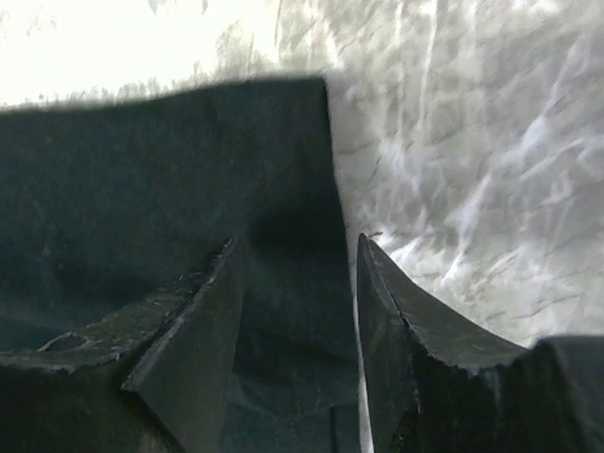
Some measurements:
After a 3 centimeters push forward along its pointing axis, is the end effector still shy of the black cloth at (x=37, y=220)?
no

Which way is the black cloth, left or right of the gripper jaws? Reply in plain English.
I'm going with left.

